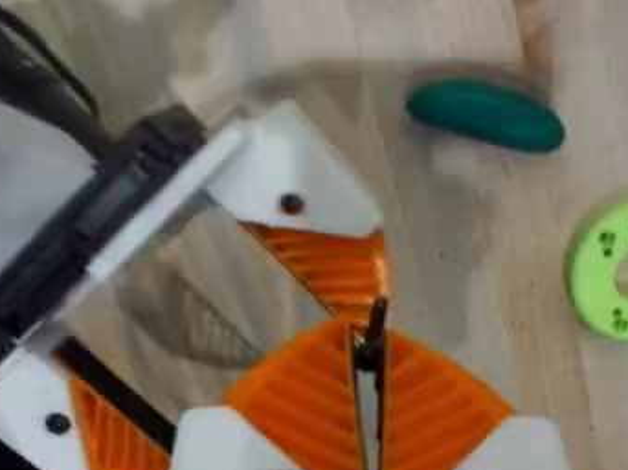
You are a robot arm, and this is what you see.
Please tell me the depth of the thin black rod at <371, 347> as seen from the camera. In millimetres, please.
Depth: 182 mm.
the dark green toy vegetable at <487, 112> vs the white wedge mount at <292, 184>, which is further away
It would be the dark green toy vegetable.
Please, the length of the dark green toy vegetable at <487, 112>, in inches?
3.6 in end to end.
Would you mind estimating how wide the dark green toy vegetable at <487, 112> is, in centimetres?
I'd put it at 3.1 cm.
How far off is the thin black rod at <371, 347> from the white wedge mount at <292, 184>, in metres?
It's about 0.077 m.
